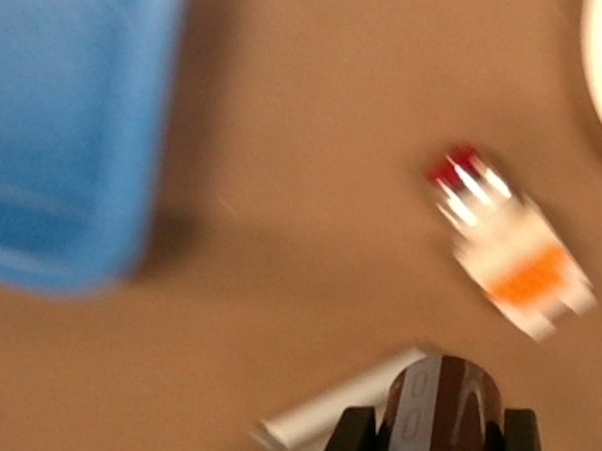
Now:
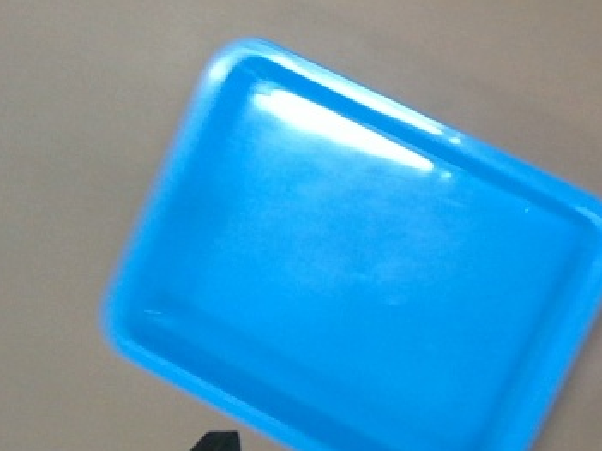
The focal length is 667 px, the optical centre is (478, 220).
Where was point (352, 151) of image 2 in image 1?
out of view
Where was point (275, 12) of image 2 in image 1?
out of view
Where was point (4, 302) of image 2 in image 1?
out of view
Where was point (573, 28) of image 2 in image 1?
out of view
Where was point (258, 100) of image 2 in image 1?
out of view
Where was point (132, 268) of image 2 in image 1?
out of view
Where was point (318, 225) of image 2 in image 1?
out of view
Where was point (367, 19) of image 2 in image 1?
out of view
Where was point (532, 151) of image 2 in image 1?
out of view
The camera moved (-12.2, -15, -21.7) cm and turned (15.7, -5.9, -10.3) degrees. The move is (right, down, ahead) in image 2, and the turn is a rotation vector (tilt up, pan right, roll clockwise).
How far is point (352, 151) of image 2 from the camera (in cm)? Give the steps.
Same point in image 1: out of view, so can't triangulate
Depth ≈ 51.1 cm
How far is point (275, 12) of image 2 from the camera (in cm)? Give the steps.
Same point in image 1: out of view, so can't triangulate
Depth ≈ 51.6 cm
